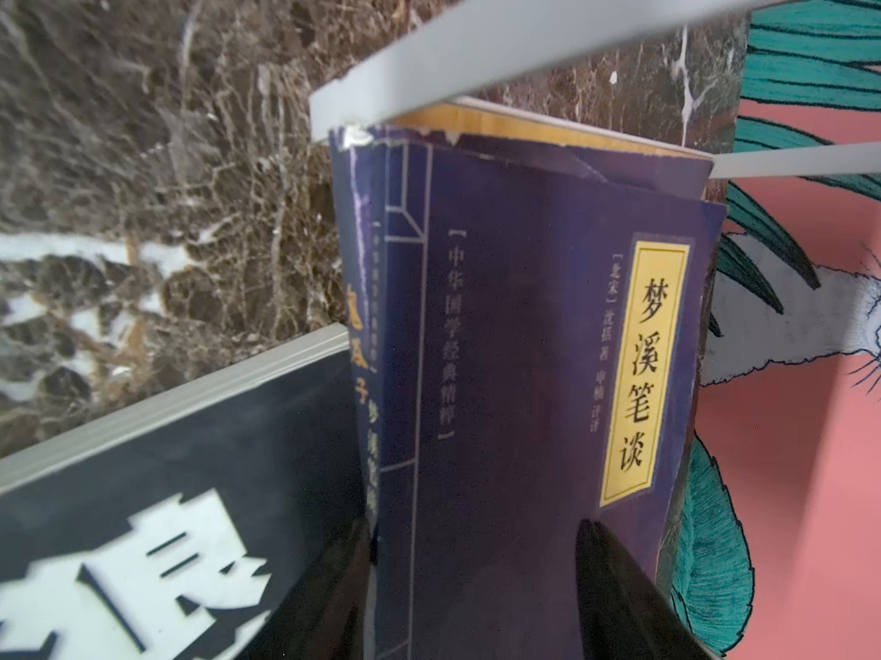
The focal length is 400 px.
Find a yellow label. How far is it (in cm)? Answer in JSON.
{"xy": [659, 262], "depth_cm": 13.5}
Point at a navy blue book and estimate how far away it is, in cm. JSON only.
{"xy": [529, 255], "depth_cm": 10.2}
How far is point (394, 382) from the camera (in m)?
0.089
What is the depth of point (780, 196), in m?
0.310
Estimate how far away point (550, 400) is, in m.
0.117
